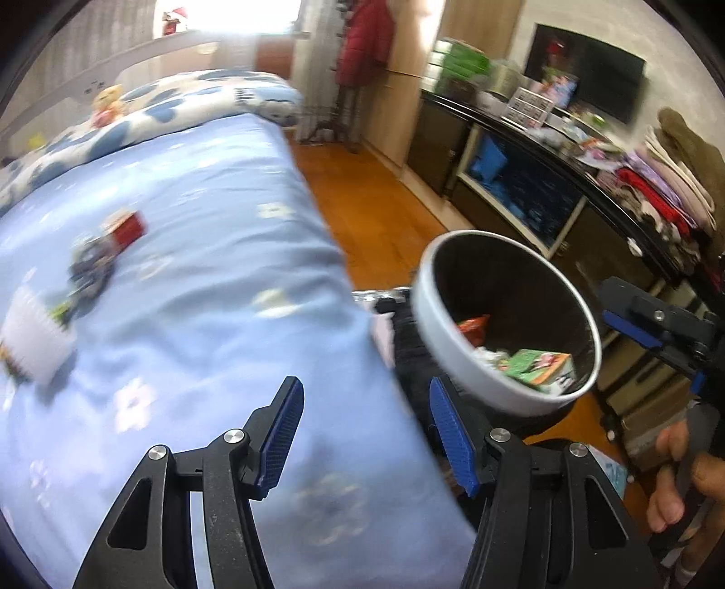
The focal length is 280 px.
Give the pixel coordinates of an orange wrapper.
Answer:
(471, 324)

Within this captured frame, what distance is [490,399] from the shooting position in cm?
16.1

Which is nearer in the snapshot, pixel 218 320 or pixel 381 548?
pixel 381 548

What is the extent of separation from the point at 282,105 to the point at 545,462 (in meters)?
0.999

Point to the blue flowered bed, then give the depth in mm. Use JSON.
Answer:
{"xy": [190, 281], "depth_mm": 203}

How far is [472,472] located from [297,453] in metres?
0.114

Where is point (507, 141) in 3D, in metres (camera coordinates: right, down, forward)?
(0.541, -0.642, 0.818)

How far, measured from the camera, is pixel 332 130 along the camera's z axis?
180.4cm

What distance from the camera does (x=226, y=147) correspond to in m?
0.436

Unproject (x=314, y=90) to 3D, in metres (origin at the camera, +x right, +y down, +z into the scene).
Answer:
(-0.363, -1.581, 1.523)

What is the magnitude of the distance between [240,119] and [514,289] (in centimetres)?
78.1

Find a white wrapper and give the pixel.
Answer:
[32, 335]

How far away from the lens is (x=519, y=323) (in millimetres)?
285

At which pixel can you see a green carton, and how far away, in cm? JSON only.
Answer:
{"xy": [537, 367], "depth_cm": 21.5}

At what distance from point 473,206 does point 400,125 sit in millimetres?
772

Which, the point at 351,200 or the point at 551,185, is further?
the point at 351,200

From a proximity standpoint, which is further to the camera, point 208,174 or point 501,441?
point 208,174

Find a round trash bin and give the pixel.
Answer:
(458, 358)

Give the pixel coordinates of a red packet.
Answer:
(129, 227)

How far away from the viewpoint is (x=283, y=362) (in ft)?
0.603

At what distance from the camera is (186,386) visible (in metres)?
0.149

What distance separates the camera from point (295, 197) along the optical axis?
0.336 meters

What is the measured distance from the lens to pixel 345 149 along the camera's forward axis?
1809 millimetres
